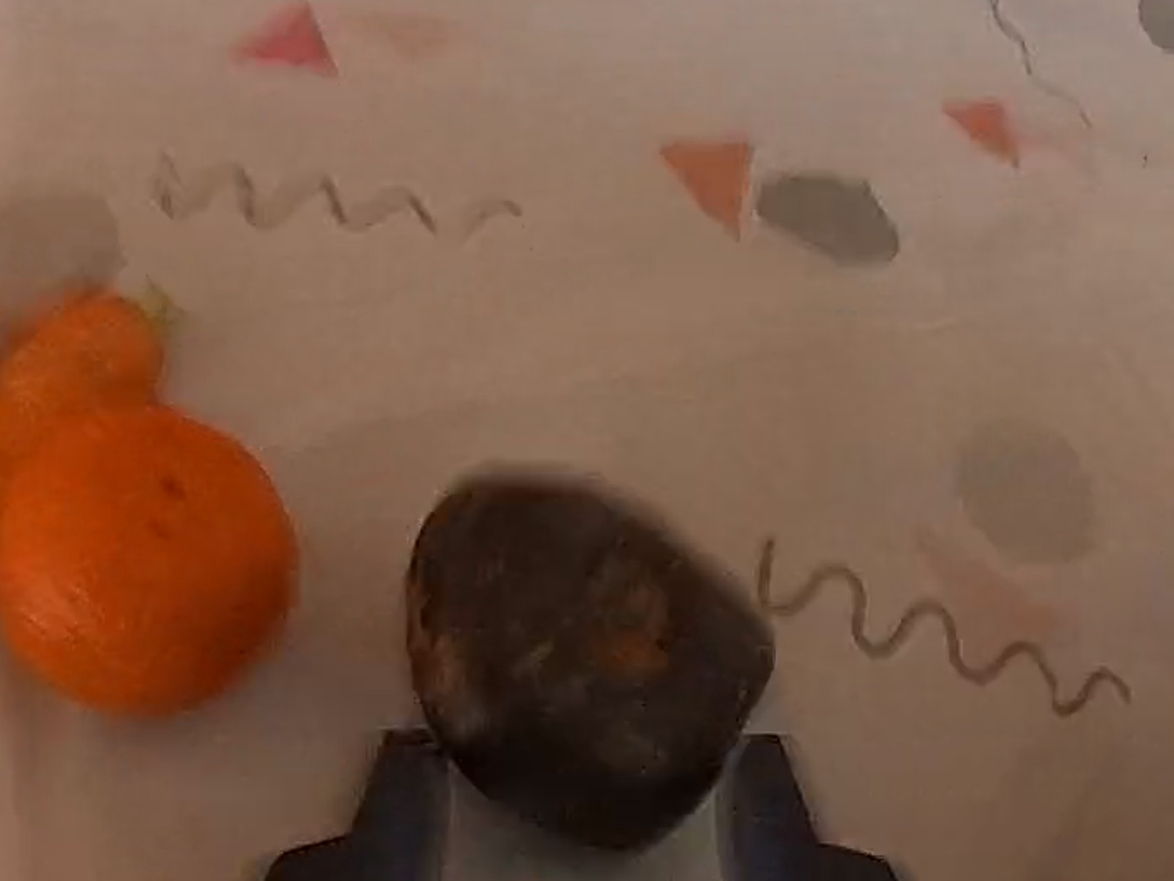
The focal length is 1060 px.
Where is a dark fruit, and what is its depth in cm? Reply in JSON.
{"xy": [587, 655], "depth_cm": 10.9}
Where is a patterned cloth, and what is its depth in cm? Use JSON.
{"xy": [519, 11], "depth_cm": 22.3}
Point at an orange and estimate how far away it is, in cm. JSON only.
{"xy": [141, 557], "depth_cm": 11.0}
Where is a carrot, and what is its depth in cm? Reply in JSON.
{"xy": [21, 414], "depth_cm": 13.2}
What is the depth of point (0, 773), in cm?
12.0
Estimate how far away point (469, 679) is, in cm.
10.7
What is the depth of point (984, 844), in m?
0.140
